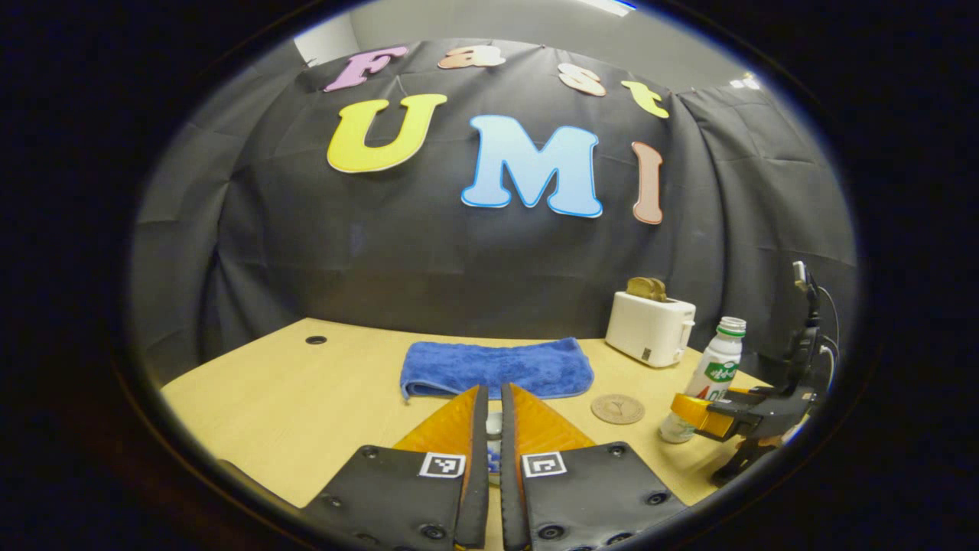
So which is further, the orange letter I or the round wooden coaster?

the orange letter I

